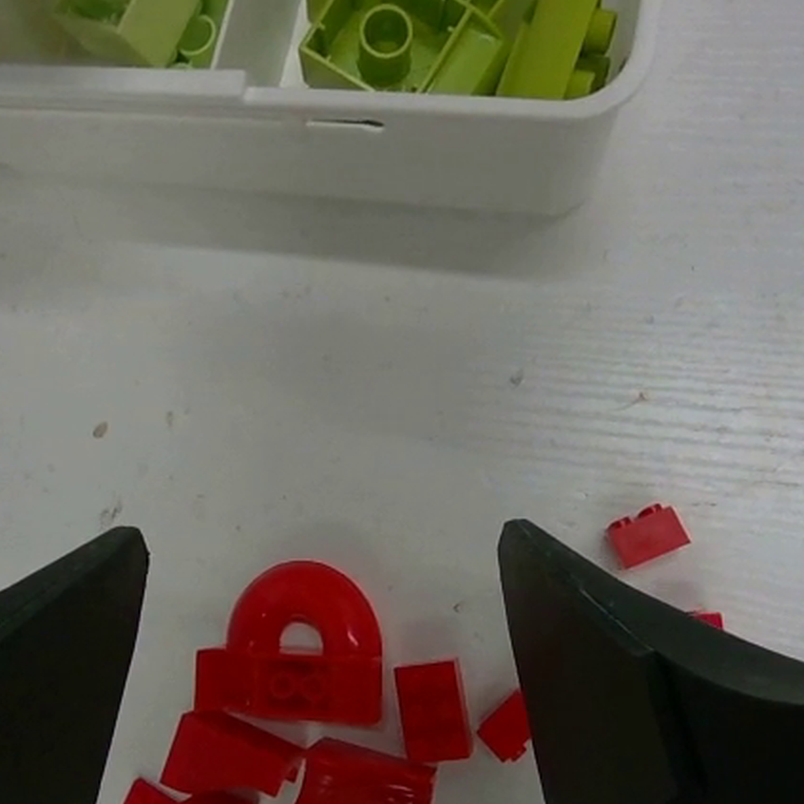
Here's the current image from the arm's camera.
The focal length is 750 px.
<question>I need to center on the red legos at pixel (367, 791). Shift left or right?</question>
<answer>right</answer>
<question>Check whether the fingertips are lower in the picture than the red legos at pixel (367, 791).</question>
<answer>no</answer>
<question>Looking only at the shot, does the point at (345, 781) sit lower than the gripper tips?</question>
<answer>yes</answer>
